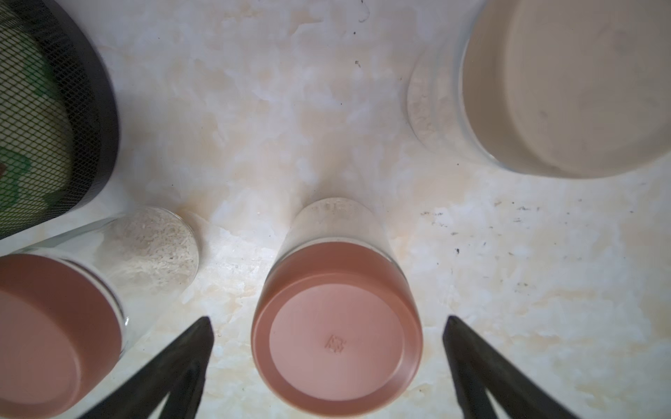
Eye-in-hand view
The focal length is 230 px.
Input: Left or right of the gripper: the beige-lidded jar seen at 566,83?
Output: right
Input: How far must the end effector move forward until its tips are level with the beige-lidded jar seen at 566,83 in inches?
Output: 1.1
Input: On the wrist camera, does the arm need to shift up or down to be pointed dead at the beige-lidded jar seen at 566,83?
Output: up
